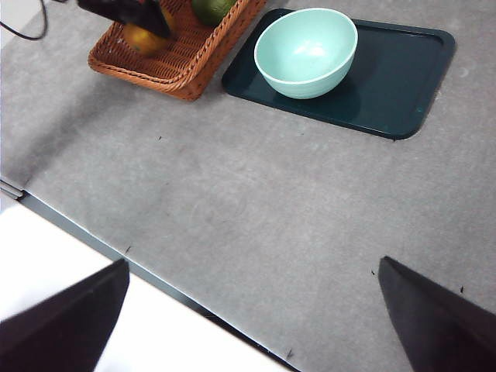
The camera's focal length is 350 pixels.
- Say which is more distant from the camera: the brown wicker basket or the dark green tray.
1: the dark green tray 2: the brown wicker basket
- 2
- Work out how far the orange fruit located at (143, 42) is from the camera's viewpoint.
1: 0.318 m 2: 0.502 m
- 2
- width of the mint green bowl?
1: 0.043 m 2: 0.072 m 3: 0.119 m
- 3
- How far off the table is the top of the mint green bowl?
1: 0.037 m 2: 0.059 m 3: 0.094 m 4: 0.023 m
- 2
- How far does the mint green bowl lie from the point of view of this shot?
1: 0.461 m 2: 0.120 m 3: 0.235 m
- 1
